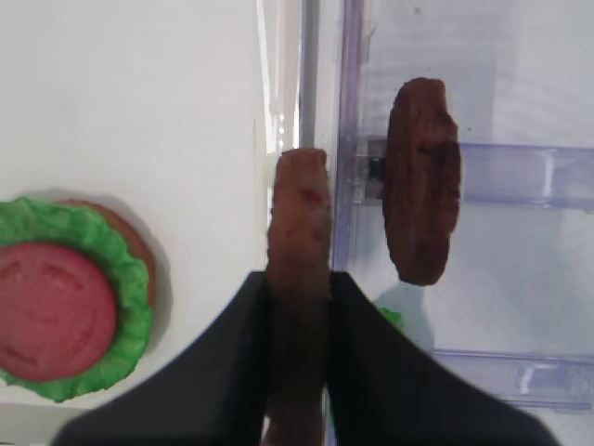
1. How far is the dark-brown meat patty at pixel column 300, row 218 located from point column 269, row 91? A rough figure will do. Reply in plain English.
Just about 0.16m.
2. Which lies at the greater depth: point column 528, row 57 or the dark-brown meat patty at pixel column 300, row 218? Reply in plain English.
Point column 528, row 57 is farther.
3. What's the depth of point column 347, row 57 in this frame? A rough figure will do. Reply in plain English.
The depth is 0.24m.
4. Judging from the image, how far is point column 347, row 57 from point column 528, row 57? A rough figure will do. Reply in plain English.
0.09m
